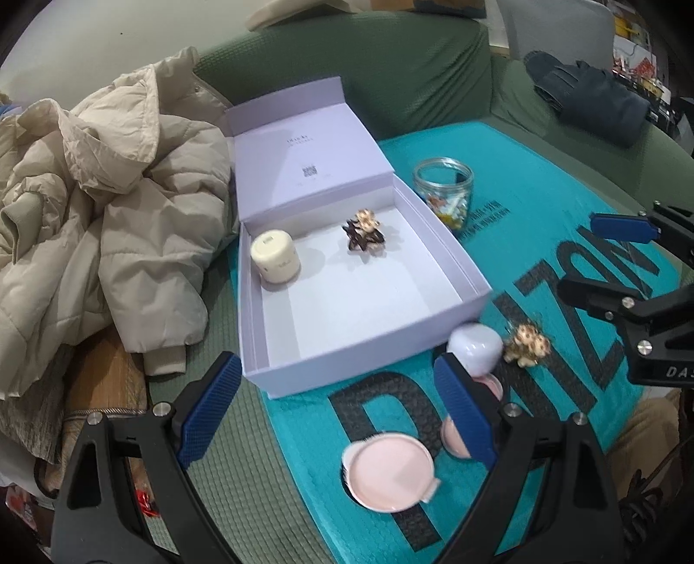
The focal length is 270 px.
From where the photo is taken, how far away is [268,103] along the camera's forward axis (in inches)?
15.64

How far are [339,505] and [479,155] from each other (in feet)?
1.89

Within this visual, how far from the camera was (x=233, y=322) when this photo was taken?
0.32 m

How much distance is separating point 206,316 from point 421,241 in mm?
293

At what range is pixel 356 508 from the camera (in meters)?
0.16

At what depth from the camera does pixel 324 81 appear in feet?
1.28

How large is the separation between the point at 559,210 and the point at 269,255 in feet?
1.46

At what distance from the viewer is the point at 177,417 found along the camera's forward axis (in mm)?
64

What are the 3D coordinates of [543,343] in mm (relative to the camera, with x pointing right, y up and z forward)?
(178, -56, 176)

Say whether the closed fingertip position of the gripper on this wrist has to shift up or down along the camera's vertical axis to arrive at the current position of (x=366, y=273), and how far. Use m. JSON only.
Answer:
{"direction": "up", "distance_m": 0.041}

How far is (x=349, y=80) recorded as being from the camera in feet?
1.45

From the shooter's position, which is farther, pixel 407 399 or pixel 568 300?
pixel 407 399

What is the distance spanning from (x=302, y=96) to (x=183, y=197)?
0.29 metres

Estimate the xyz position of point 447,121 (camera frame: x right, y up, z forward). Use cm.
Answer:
(30.1, 43.7, 60.0)

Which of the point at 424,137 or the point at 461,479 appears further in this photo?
the point at 424,137

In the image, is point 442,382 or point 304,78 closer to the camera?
point 442,382

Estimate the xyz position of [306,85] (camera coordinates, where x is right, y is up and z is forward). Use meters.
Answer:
(-0.059, 0.350, 0.389)

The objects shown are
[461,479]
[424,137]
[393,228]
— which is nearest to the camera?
[461,479]

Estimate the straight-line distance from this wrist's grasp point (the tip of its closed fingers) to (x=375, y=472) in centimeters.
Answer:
9.7

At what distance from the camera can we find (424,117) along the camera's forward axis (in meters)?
0.57

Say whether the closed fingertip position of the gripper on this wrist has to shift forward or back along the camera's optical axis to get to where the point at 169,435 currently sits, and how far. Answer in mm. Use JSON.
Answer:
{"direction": "back", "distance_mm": 71}

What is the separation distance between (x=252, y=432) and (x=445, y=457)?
182 mm

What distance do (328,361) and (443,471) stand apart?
139 millimetres

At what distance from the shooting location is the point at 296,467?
193 millimetres

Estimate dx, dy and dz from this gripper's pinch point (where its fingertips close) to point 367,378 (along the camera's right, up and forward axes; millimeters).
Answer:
(27, -57, 105)

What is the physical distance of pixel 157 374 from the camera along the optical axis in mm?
267

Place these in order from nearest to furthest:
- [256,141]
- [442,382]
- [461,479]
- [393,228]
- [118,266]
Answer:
[442,382] → [461,479] → [118,266] → [393,228] → [256,141]
